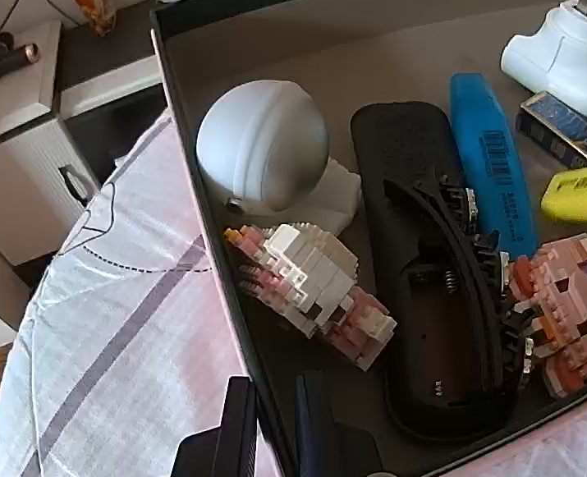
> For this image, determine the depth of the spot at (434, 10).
27.6cm
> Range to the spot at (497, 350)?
12.8cm
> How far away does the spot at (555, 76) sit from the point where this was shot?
21.2cm
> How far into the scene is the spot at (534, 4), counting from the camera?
28.9cm
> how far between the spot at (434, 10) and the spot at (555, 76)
9.6cm
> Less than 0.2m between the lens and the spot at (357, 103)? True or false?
false
